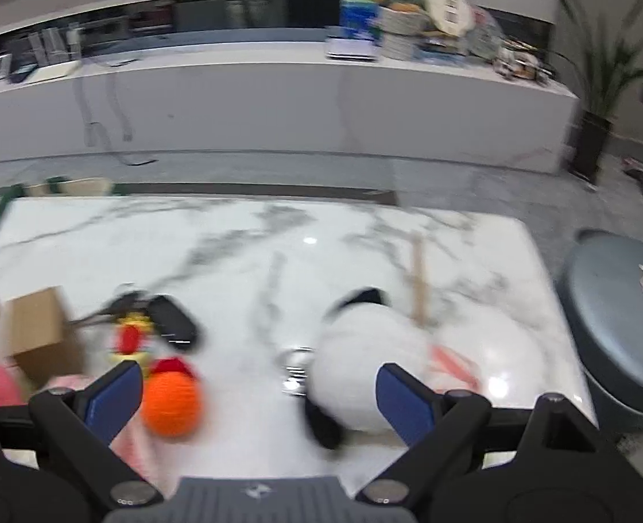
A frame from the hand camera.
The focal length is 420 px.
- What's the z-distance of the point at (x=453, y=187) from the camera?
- Roughly 126 centimetres.
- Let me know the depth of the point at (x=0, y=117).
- Roughly 122 centimetres.
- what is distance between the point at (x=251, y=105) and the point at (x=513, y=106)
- Roughly 83 centimetres.
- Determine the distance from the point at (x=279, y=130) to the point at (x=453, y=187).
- Roughly 57 centimetres.
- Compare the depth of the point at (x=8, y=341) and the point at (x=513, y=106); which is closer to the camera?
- The point at (x=8, y=341).
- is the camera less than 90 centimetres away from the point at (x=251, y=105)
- No.
